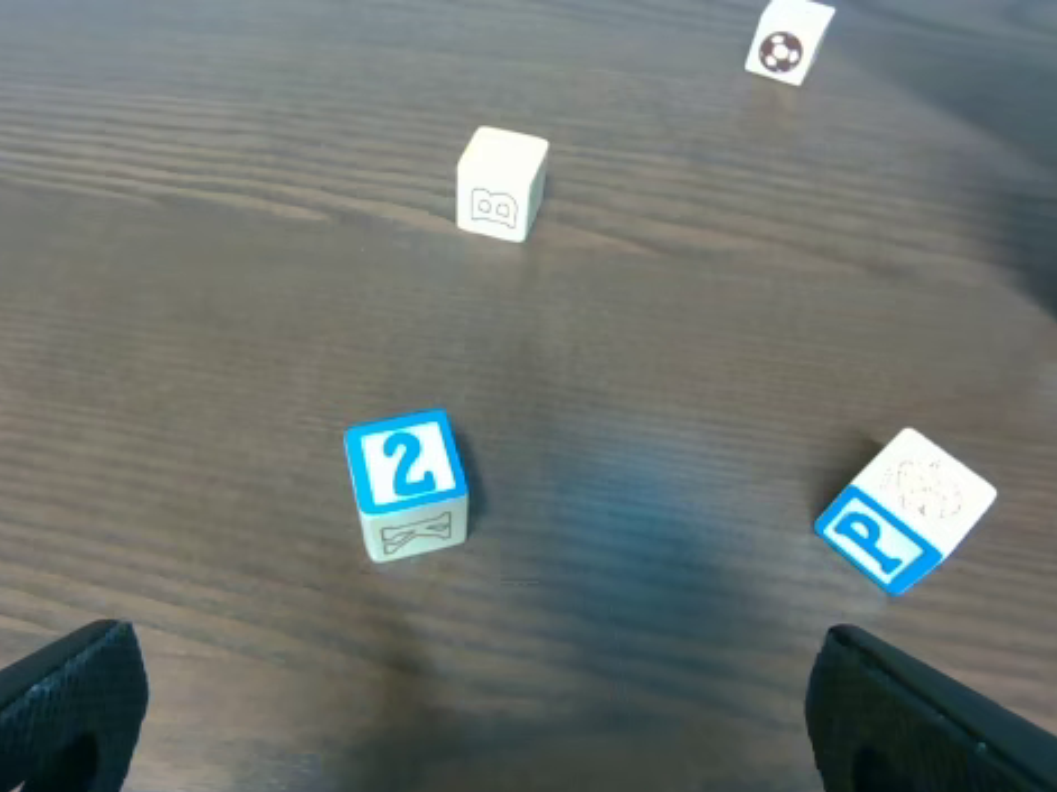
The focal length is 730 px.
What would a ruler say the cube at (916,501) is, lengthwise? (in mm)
41 mm
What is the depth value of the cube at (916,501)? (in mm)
200 mm
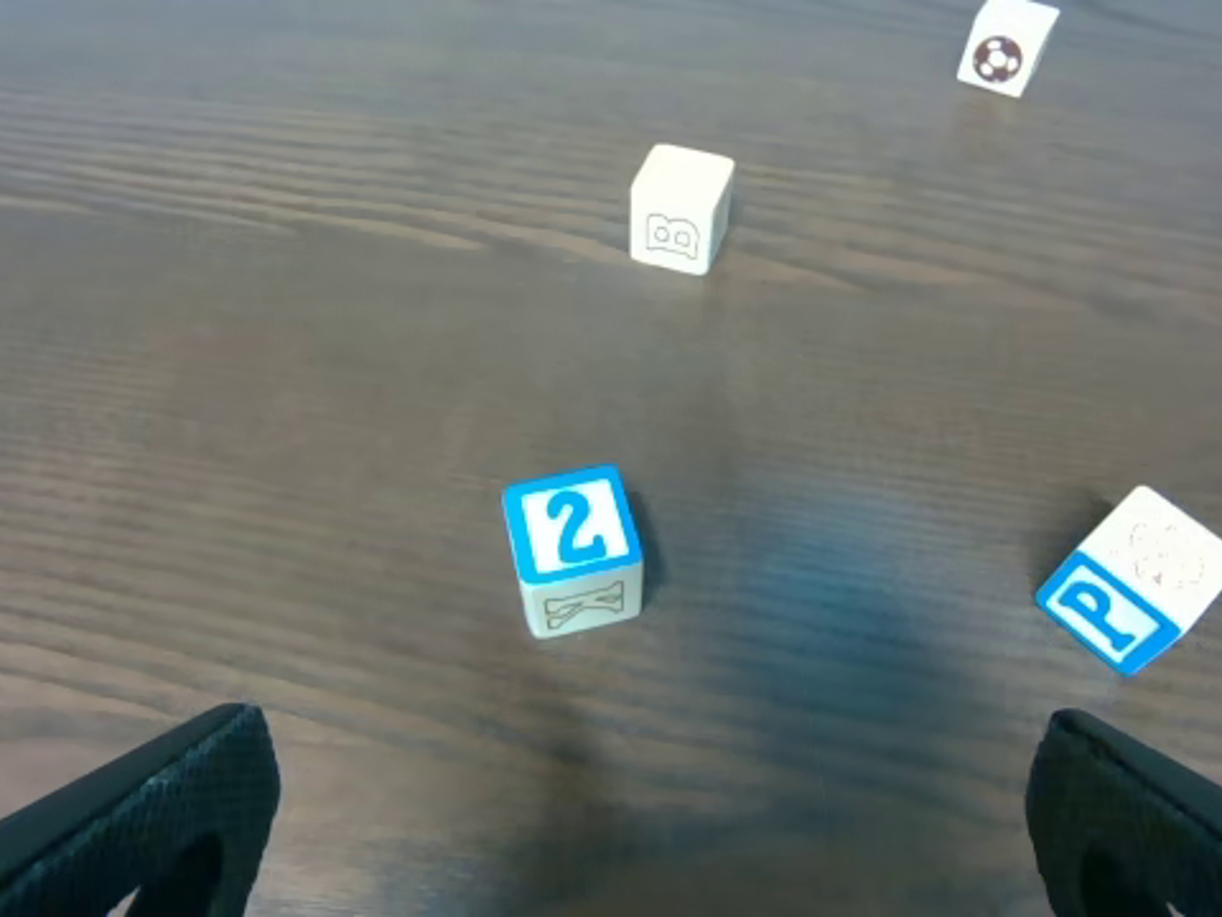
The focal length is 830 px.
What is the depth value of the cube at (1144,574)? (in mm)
199 mm
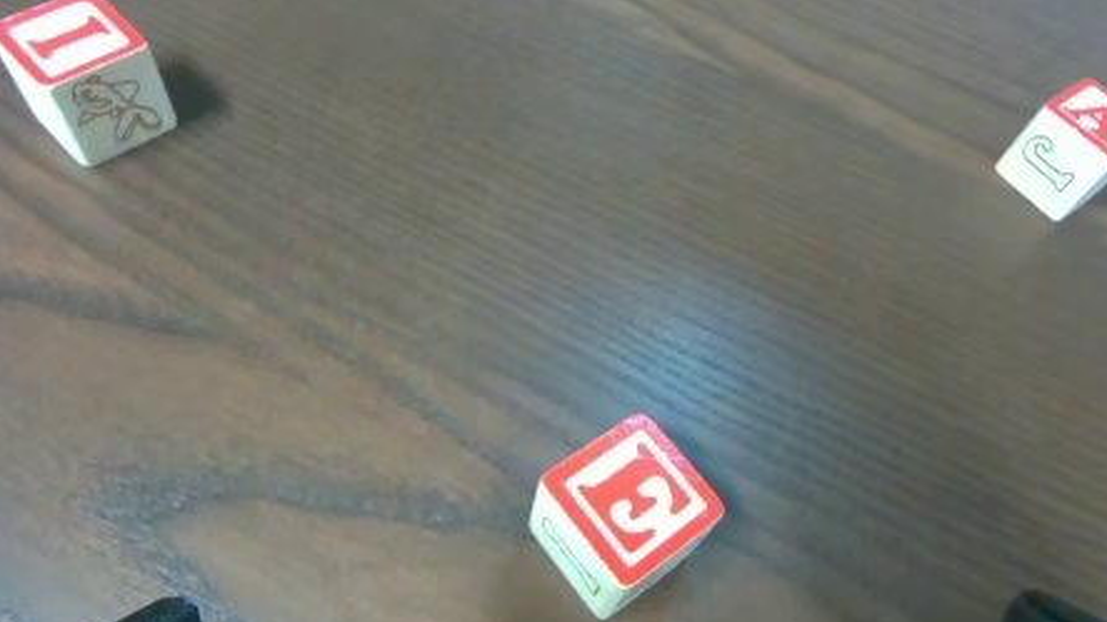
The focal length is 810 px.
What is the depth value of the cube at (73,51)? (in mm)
213 mm
